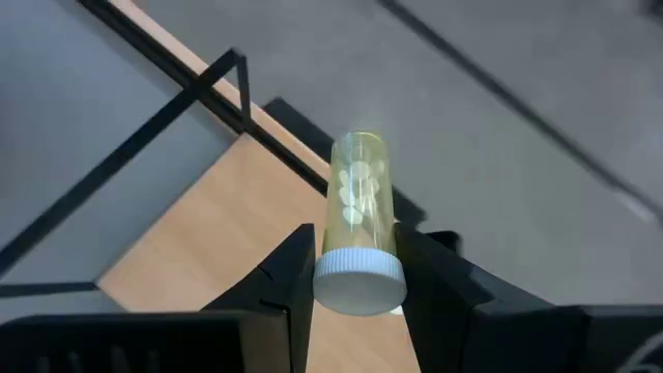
Q1. whats closer to the camera the yellow-green vial near x=357, y=211 or the spot at x=323, y=31
A1. The yellow-green vial near x=357, y=211, it seems.

Q2. The spot at x=61, y=172 is how far from the yellow-green vial near x=357, y=211?
A2. Estimated: 39.2 cm.

Q3. When you look at this photo, can you tell me which of the two, the spot at x=143, y=85 or the spot at x=517, y=234, is positioned farther away from the camera that took it?
A3. The spot at x=517, y=234, I'd say.

Q4. What's the camera's distance to the spot at x=150, y=77?
A4. 40.0 cm.

Q5. what is distance of the spot at x=543, y=27 to the camera
A5. About 168.8 cm from the camera.

Q6. How much distance separates the camera from the spot at x=61, y=172?
A6. Around 35.8 cm.

Q7. What is the depth value of the spot at x=398, y=171?
A7. It's about 134.2 cm away.

